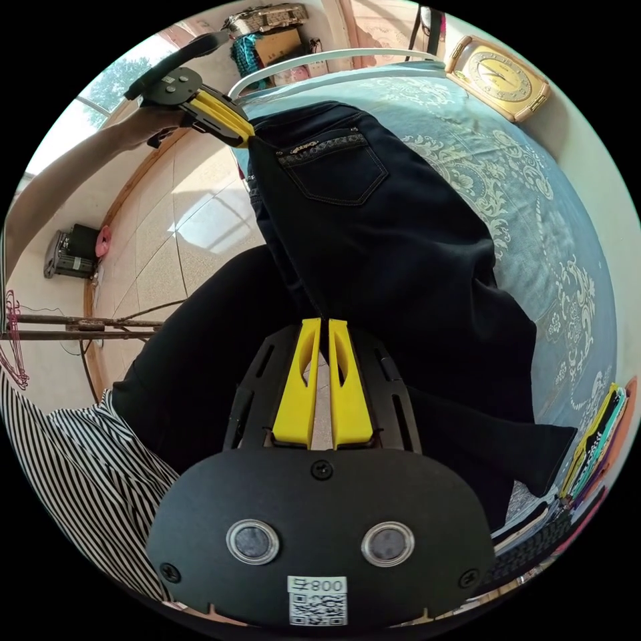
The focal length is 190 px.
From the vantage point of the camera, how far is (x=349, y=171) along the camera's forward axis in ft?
0.473

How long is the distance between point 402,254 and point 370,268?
0.028 meters

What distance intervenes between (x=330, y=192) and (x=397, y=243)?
0.076 meters

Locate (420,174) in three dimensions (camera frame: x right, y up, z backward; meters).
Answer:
(0.096, 0.147, -0.131)

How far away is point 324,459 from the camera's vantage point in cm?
4.7

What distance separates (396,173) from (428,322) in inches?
5.71

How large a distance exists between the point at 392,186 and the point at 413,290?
0.102 m

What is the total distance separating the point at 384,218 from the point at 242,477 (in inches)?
7.35

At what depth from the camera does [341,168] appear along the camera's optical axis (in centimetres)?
14.5

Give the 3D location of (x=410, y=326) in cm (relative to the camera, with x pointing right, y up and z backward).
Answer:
(6.9, -0.1, -13.5)

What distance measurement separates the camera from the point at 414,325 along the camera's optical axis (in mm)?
134

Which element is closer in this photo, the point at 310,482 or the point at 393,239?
the point at 310,482

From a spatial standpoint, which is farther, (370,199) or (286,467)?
(370,199)

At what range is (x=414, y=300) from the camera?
0.438ft

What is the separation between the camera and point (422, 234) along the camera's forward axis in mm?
139

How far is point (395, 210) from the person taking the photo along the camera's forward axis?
140mm

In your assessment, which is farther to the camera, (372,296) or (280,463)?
(372,296)

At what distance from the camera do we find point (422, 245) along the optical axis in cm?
13.1

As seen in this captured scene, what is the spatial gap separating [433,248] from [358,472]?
15.6 cm

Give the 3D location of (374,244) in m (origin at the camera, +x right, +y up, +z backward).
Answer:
(0.043, 0.066, -0.141)

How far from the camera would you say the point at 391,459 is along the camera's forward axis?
4.6 centimetres
